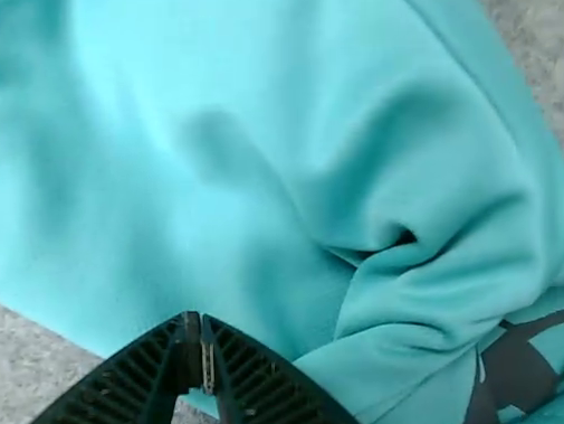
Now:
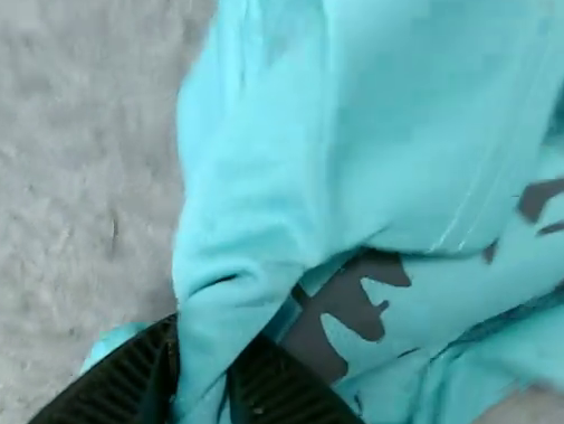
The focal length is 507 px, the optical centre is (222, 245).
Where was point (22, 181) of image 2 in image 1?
out of view
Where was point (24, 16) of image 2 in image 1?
out of view
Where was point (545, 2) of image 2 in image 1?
out of view
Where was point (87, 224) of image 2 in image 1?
out of view
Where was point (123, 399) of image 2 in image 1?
on the gripper
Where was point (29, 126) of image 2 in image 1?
out of view
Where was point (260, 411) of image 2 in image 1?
on the gripper
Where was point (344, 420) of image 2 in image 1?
on the gripper
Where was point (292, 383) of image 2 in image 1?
on the gripper
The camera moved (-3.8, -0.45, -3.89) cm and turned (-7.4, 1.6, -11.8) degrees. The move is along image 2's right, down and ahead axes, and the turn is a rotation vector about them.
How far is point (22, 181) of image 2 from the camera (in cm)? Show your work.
Same point in image 1: out of view, so can't triangulate
Depth by eye ≈ 17.1 cm
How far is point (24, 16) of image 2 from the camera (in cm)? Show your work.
Same point in image 1: out of view, so can't triangulate
Depth by eye ≈ 16.2 cm
